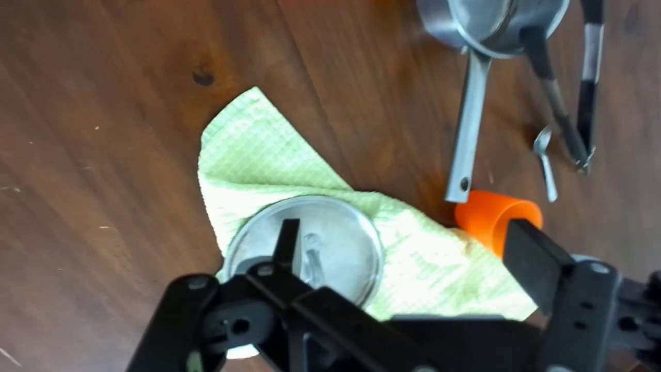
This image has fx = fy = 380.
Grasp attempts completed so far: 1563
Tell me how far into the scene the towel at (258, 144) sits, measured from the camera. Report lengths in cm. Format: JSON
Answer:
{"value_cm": 40.1}
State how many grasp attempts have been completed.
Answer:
1563 grasp attempts
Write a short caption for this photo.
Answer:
A gripper hovers over kitchen items and a pale green cloth on a wooden surface.
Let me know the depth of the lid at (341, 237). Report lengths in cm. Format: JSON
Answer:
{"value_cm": 44.6}
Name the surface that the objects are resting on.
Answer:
A brown wooden surface
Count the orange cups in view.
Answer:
There is one orange cup.
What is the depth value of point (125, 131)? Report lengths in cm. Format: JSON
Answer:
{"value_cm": 36.2}
